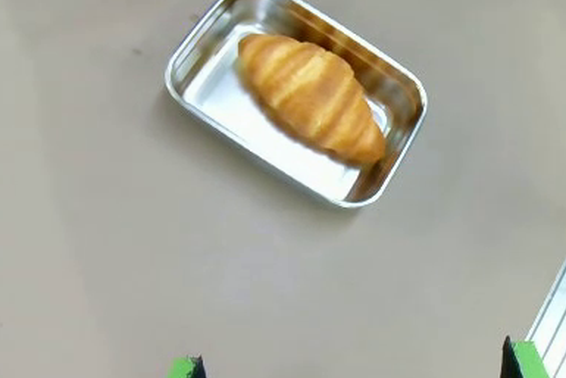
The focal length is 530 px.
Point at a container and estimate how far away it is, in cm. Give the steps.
Pixel: (224, 93)
Edge pixels: (194, 26), (401, 158)
Size in the image = sqrt((401 - 194)^2 + (158 - 26)^2) = 246 px
True size: about 20.3 cm
Distance from the camera = focal length * true size / size in the image = 530 * 20.3 / 246 = 43.7 cm
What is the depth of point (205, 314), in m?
0.396
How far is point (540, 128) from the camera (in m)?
0.520
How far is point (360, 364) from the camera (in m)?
0.425
